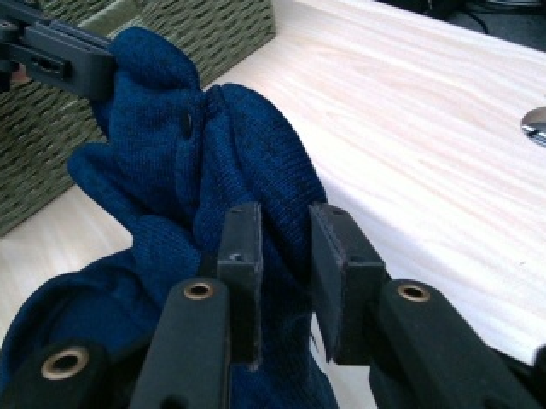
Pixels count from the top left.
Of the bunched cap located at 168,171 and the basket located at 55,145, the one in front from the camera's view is the bunched cap.
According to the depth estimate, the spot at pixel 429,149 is 12.7 inches from the camera.
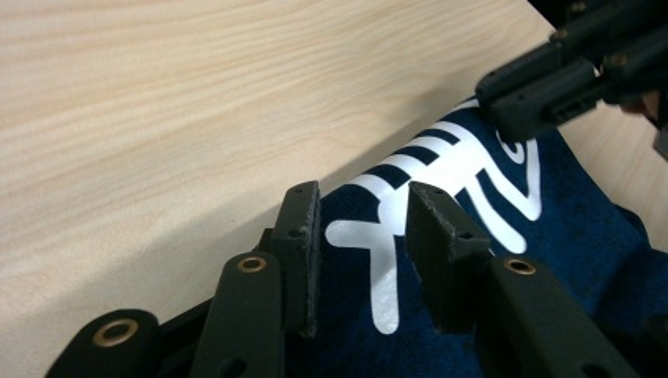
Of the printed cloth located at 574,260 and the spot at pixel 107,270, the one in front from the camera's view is the spot at pixel 107,270.
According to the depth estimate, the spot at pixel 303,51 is 8.2 inches from the camera.
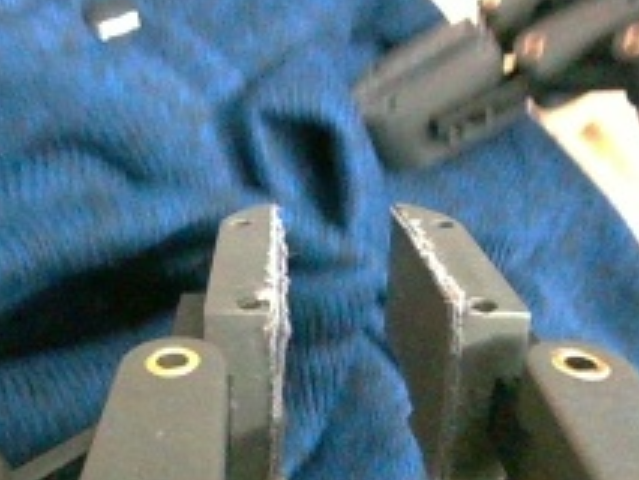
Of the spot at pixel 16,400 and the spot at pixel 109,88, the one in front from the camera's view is the spot at pixel 16,400.
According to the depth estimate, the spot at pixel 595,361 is 2.9 inches from the camera.
